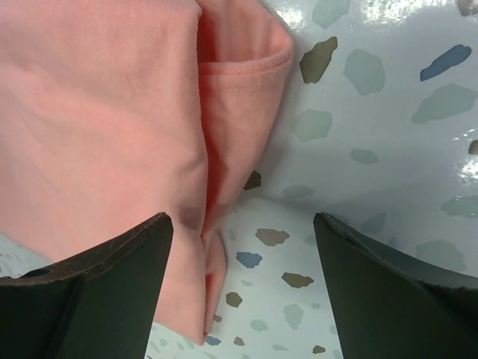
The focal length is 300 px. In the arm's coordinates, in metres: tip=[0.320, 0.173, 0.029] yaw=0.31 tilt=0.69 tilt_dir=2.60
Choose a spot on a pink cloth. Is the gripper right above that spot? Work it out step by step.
Pink cloth: pixel (140, 104)
Where the gripper would land: (259, 204)
Gap right in the picture ~ -0.045 m
Gap up in the picture ~ 0.056 m
Picture right, in the arm's axes = (cos(yaw), sin(yaw)) = (cos(0.31), sin(0.31)) = (0.952, 0.305)
Picture up, in the arm's axes = (-sin(yaw), cos(yaw)) = (-0.305, 0.952)
Move = gap right * picture right + gap up * picture up = -0.045 * (0.952, 0.305) + 0.056 * (-0.305, 0.952) = (-0.060, 0.040) m
Target = tip + move = (0.320, 0.173) + (-0.060, 0.040) = (0.260, 0.213) m
Length of the move = sqrt((-0.060)**2 + 0.040**2) = 0.072 m
Lined up (within 0.02 m)? 0.072 >= 0.02, so no
